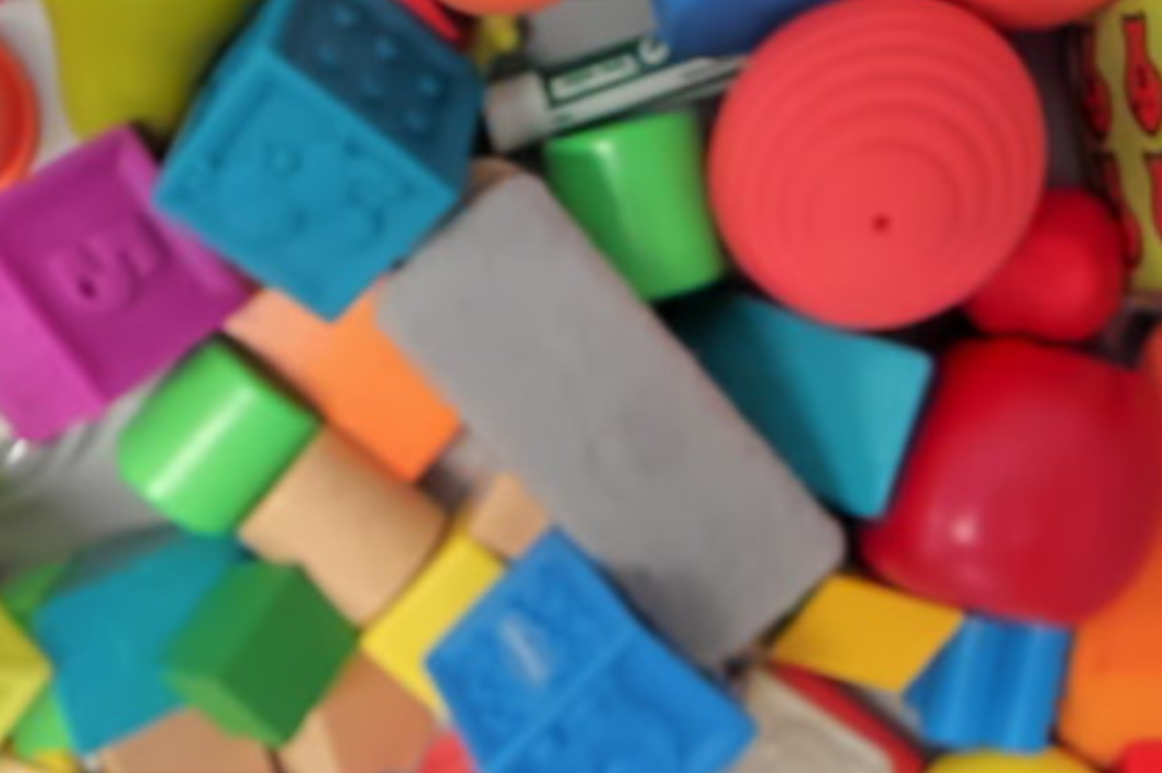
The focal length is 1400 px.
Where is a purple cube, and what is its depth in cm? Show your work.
Position in the image: (79, 273)
Edge pixels: (3, 193), (148, 380)
Size in the image = √((148 − 3)² + (380 − 193)²) = 237 px
Physical size ≈ 5.4 cm
Distance from the camera = focal length × physical size / size in the image = 1400 × 5.4 / 237 = 31.9 cm
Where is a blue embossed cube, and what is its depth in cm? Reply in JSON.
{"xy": [585, 699], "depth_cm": 33.1}
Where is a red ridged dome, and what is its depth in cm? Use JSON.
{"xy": [877, 157], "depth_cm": 32.3}
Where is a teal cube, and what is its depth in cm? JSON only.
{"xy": [315, 120], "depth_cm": 31.3}
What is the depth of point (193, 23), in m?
0.33
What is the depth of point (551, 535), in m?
0.37
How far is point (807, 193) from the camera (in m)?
0.33
